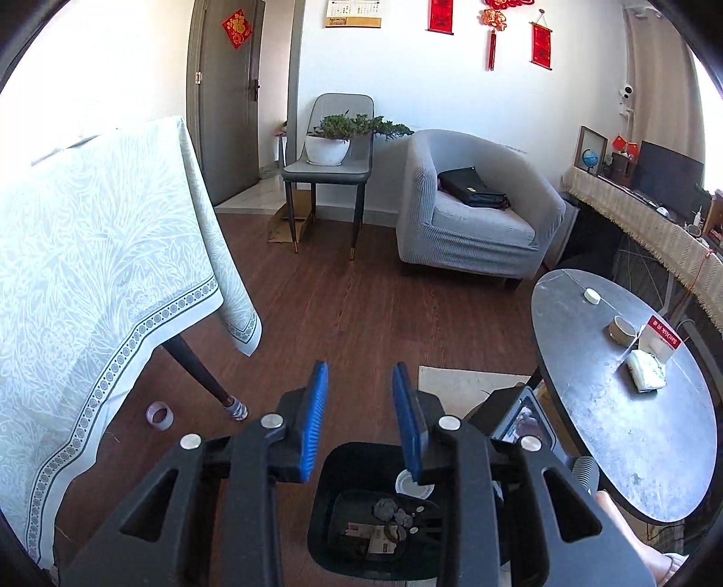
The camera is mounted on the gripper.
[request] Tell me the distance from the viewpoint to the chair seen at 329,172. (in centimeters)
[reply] 114.1 centimeters
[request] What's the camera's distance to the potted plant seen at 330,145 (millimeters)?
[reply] 1144 millimeters
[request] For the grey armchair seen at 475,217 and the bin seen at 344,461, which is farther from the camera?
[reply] The grey armchair
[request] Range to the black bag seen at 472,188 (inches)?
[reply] 46.0 inches
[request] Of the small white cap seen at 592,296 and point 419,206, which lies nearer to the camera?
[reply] The small white cap seen at 592,296
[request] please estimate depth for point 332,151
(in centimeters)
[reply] 117.4 centimeters
